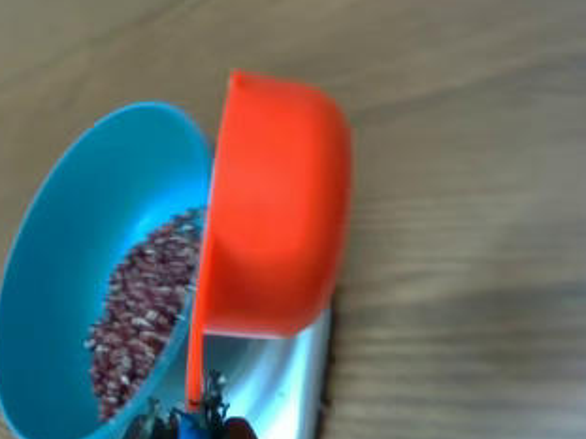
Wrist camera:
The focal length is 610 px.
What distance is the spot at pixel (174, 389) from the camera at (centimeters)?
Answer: 22.1 cm
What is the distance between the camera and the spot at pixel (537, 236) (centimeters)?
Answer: 26.6 cm
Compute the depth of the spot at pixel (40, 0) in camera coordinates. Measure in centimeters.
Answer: 57.5 cm
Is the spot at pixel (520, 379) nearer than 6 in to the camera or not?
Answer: Nope
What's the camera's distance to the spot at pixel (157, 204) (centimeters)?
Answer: 34.8 cm
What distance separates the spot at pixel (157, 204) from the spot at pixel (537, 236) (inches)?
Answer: 7.7 in
